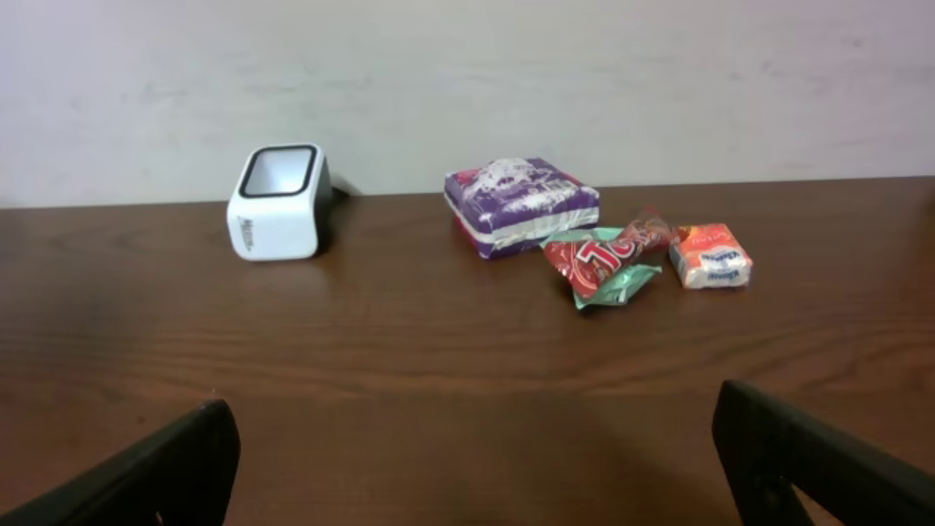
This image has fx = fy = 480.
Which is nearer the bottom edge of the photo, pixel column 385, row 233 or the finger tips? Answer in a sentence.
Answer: The finger tips are closer to the bottom edge than pixel column 385, row 233.
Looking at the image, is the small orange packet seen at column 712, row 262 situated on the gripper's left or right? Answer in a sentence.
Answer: In the photo, the small orange packet seen at column 712, row 262 is found to the right of the gripper.
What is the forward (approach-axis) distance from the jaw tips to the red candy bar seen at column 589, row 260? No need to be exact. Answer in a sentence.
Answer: Looking down the gripper's axis, the fingertips are behind the red candy bar seen at column 589, row 260 by 25 centimeters.
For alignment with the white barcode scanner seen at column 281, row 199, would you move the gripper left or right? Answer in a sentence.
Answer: The side of the gripper that the white barcode scanner seen at column 281, row 199 is on is the left.
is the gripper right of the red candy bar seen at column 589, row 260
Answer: no
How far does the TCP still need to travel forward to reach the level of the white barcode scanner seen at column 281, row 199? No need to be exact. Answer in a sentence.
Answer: The remaining forward travel before the fingers are even with the white barcode scanner seen at column 281, row 199 is 38 centimeters.
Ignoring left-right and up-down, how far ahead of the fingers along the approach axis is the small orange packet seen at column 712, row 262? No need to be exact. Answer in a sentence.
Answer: Along the gripper's pointing direction, the small orange packet seen at column 712, row 262 lies ahead of the fingertips by 29 centimeters.
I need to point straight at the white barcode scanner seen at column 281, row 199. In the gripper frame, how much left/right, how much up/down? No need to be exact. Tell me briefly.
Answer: Go 18 centimeters left and 7 centimeters down.
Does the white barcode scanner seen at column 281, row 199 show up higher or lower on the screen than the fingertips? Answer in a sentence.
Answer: In the image, the white barcode scanner seen at column 281, row 199 appears higher than the fingertips.
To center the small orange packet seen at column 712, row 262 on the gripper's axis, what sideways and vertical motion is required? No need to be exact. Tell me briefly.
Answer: Go 21 centimeters right and 10 centimeters down.
